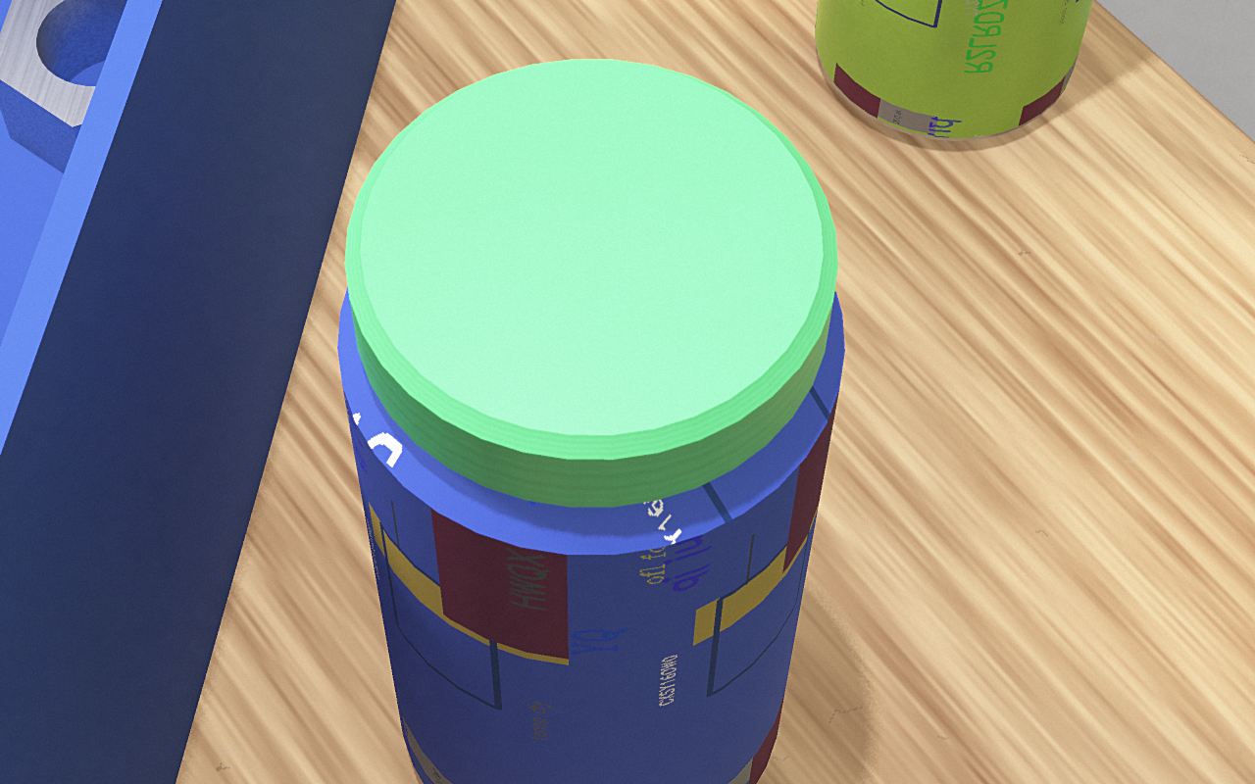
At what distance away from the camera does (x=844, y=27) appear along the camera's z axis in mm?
430

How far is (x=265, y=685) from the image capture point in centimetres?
37.9

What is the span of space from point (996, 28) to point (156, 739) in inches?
7.74

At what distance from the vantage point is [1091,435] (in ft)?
1.339

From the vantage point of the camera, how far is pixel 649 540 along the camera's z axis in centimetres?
26.5

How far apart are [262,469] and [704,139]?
0.155 meters

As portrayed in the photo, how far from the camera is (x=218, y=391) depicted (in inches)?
14.23

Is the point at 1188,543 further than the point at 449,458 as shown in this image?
Yes

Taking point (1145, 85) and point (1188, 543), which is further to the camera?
point (1145, 85)

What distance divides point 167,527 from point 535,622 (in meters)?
0.085

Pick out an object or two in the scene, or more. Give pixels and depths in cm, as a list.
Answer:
- jar (590, 422): 25.1 cm

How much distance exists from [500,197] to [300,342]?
0.513ft

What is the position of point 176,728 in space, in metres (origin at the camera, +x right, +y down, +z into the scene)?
(-0.074, 0.055, 0.365)

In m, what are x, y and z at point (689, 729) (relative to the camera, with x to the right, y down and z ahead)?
(0.009, 0.048, 0.316)

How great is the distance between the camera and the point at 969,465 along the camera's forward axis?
0.405 metres

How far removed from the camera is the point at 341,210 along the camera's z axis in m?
0.433

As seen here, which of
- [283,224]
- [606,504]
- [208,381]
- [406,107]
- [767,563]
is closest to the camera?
[606,504]

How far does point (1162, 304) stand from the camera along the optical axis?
0.424 m
